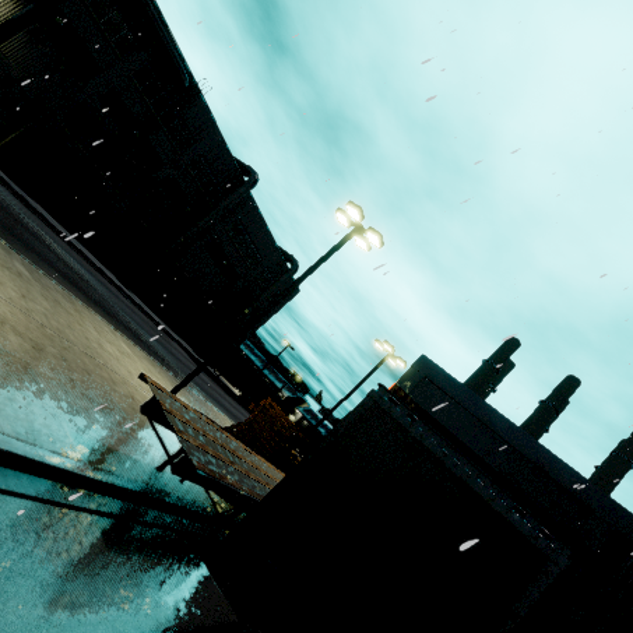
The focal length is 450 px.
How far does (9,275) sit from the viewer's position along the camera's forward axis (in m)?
11.4

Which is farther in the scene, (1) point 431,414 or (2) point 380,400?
(1) point 431,414

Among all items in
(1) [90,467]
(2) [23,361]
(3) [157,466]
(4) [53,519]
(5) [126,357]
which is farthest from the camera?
(5) [126,357]

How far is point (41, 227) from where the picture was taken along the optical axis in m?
26.4

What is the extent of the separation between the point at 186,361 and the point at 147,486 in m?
30.2

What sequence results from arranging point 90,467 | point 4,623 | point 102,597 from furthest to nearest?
point 90,467, point 102,597, point 4,623

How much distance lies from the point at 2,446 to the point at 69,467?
114 centimetres

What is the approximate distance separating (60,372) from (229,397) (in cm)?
3803

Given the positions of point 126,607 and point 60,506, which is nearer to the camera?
point 126,607

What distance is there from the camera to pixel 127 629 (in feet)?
16.9

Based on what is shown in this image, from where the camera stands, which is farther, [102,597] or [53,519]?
[53,519]

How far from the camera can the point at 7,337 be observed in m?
8.22

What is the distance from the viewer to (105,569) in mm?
5687

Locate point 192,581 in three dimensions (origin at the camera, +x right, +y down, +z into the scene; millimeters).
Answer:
(-2071, 4441, 7385)

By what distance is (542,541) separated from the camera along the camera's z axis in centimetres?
424

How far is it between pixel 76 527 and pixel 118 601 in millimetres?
1128

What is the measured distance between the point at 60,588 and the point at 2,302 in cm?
687

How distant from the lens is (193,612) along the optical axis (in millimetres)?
6647

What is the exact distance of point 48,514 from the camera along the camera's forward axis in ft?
18.3

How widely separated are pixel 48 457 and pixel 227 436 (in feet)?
14.5

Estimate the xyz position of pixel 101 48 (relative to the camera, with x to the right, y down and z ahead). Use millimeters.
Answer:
(-14262, -17742, 30237)

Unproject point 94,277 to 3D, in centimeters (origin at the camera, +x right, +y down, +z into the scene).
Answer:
(-1426, -246, 2896)

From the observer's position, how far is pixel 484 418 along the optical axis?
23.4m
